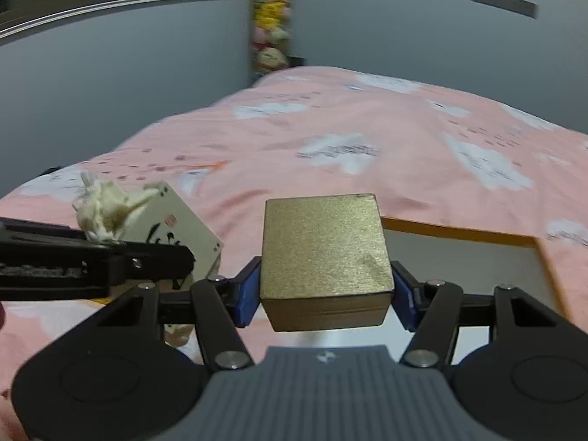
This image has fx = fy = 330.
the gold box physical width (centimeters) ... 5
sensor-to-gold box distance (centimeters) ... 13
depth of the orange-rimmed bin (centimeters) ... 33
